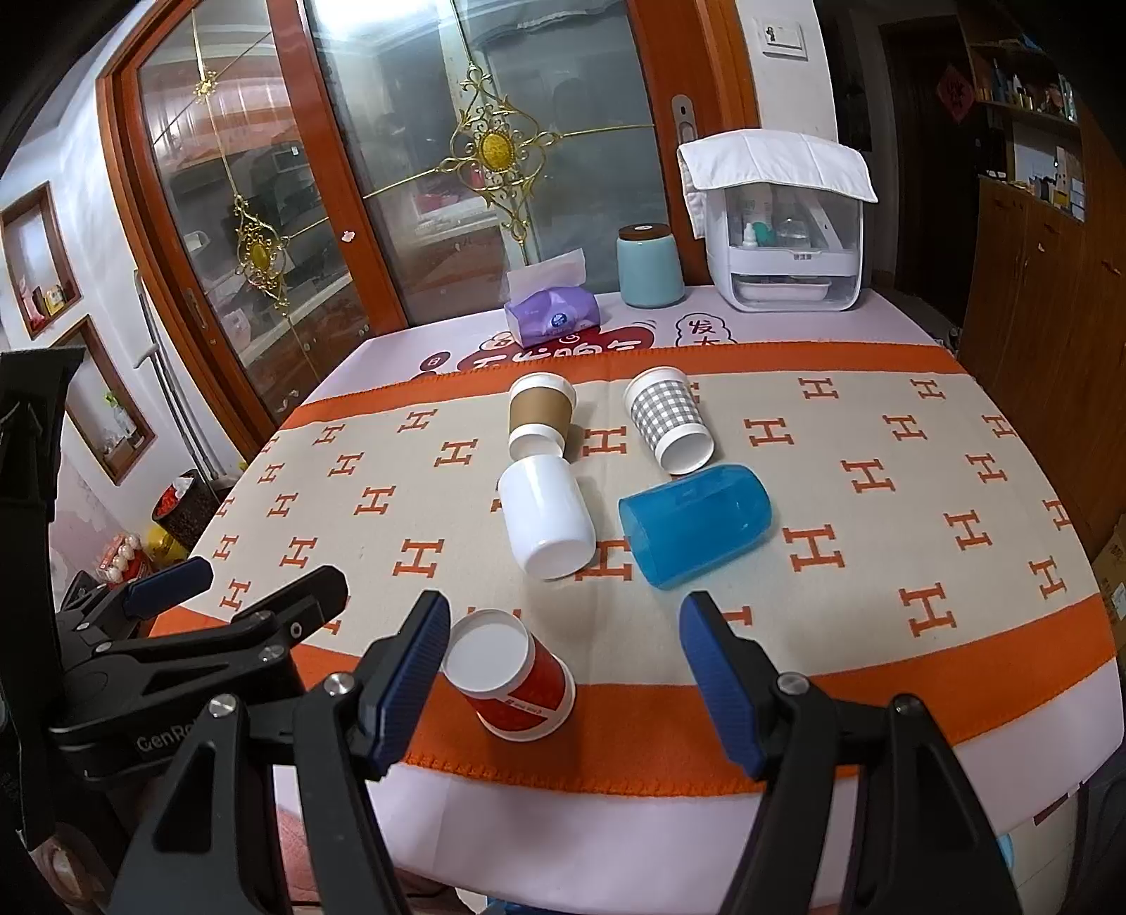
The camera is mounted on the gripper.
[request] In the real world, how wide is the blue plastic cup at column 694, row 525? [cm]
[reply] That'd be about 7.2 cm.
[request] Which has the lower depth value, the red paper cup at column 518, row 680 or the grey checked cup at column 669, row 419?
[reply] The nearer one is the red paper cup.
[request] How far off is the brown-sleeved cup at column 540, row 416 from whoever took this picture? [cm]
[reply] It's 41.2 cm away.
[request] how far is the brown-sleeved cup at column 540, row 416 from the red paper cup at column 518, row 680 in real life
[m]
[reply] ~0.264 m
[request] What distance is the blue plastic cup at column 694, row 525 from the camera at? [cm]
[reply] The camera is 28.3 cm from the blue plastic cup at column 694, row 525.
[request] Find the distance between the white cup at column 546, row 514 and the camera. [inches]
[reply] 12.6 in from the camera.
